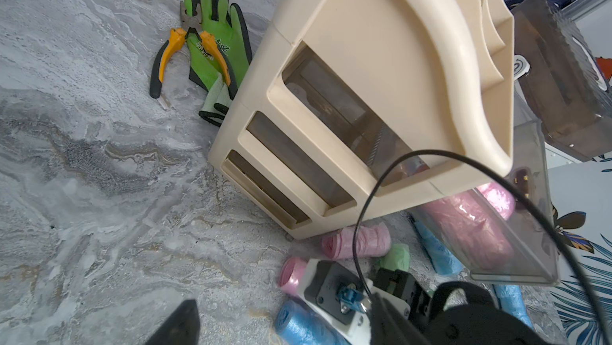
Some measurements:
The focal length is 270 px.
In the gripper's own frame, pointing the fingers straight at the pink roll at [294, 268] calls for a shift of 8 millimetres right and 157 millimetres down.
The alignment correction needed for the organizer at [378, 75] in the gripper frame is 52 millimetres right and 62 millimetres up.
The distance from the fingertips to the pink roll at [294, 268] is 229 millimetres.
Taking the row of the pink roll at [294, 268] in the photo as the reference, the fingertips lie below it.
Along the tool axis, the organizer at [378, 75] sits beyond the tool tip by 94 millimetres.
